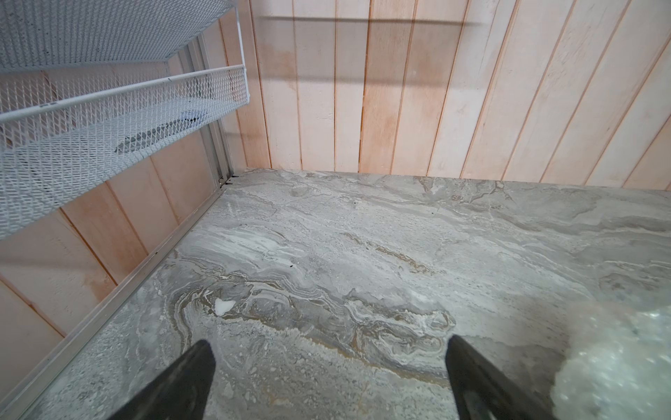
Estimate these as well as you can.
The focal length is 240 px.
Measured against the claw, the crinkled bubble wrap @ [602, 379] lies right.
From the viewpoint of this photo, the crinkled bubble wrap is 5.1 inches away.
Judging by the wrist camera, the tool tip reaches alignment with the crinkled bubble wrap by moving down.
